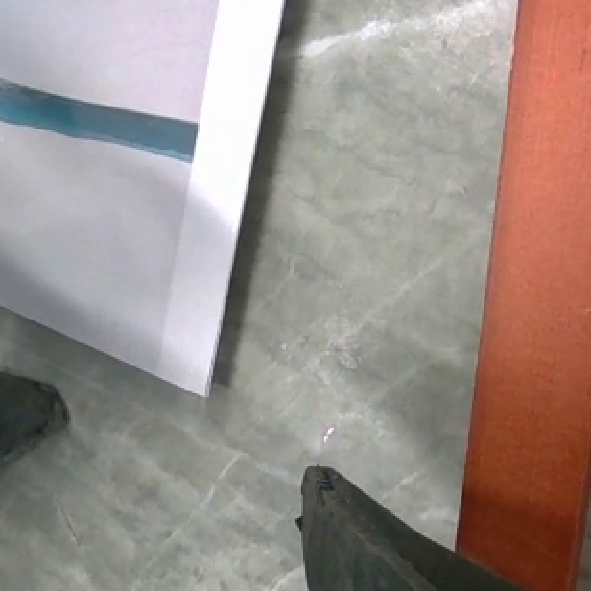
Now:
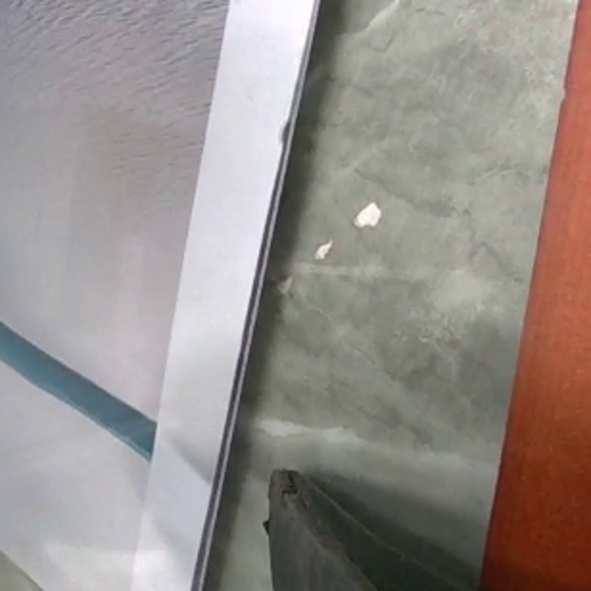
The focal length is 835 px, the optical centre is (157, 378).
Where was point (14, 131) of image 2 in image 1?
out of view
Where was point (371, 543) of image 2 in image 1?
on the gripper
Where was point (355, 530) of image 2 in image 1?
on the gripper
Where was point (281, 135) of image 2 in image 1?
out of view
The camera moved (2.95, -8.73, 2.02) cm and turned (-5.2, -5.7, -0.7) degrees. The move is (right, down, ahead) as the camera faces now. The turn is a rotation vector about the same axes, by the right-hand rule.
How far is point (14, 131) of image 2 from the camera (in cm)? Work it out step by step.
In image 1: out of view, so can't triangulate
Estimated depth ≈ 18.7 cm
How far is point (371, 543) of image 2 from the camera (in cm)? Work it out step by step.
In image 1: it moves with the camera, so can't triangulate
Estimated depth ≈ 10.4 cm
